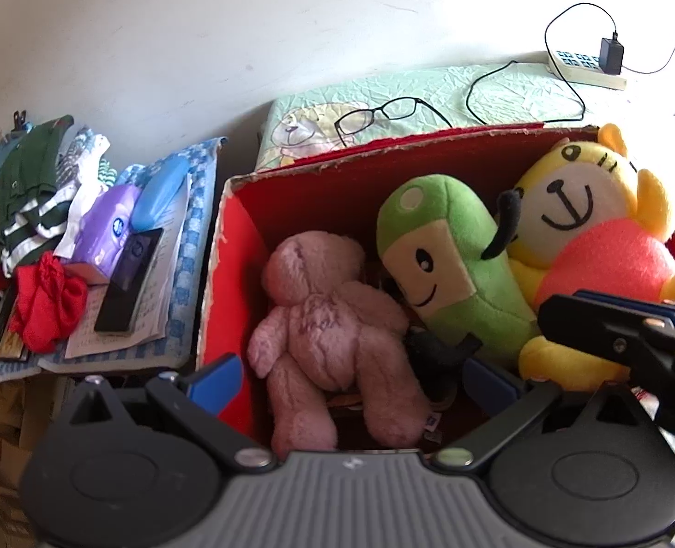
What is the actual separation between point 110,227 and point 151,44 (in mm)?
349

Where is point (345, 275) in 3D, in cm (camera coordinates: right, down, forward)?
(0.5, 0.1, 21.5)

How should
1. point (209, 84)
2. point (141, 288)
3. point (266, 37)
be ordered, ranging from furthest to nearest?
point (209, 84)
point (266, 37)
point (141, 288)

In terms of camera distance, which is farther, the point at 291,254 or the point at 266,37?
the point at 266,37

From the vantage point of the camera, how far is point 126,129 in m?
0.587

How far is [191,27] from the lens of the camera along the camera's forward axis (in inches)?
17.36

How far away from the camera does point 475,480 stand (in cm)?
5.2

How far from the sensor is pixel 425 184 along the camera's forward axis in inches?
7.35

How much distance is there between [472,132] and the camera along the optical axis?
20.9 cm

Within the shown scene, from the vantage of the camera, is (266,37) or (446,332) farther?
(266,37)

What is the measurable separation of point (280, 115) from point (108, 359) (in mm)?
452

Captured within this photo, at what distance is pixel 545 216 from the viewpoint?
0.590 feet

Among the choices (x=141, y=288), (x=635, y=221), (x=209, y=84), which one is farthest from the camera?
(x=209, y=84)

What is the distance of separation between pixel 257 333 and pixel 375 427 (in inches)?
3.54

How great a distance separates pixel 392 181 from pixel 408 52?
44.2cm

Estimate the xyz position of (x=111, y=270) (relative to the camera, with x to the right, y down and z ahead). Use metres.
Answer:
(-0.320, -0.005, 0.410)

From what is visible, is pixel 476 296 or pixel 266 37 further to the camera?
pixel 266 37

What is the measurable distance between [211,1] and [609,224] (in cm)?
61.8

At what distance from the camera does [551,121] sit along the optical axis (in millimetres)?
374

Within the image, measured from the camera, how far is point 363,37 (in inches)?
19.35

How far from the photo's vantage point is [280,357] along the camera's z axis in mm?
201

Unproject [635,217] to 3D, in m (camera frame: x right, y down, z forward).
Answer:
(0.174, -0.033, 0.142)

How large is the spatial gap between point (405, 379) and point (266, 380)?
0.084 m
